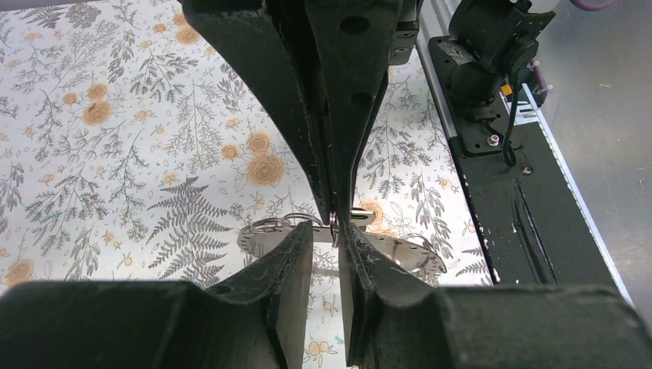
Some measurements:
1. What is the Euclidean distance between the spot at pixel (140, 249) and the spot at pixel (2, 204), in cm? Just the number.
19.9
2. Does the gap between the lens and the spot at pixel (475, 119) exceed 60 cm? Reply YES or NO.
NO
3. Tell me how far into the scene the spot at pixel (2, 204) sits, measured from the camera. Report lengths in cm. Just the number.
41.0
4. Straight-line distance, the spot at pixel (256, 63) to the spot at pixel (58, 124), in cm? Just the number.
51.1
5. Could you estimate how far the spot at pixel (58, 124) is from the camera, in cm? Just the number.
45.7
